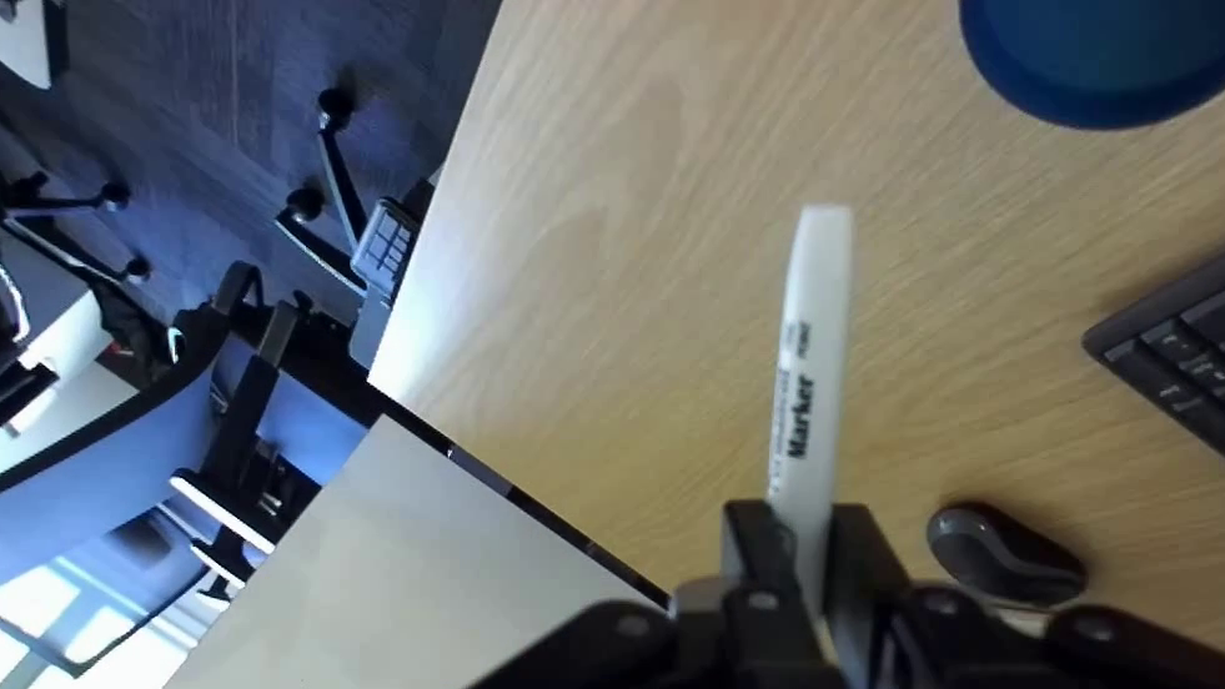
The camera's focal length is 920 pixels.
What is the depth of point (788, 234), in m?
0.469
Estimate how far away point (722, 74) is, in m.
0.412
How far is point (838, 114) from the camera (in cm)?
40.0
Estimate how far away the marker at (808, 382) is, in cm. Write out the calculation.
Actual span ≈ 5.7 cm
Endpoints: (795, 537), (825, 205)
Apparent span = √((825 − 795)² + (537 − 205)²) = 333 px
Depth = focal length × actual span ÷ apparent span = 920 × 5.7 ÷ 333 = 15.7 cm
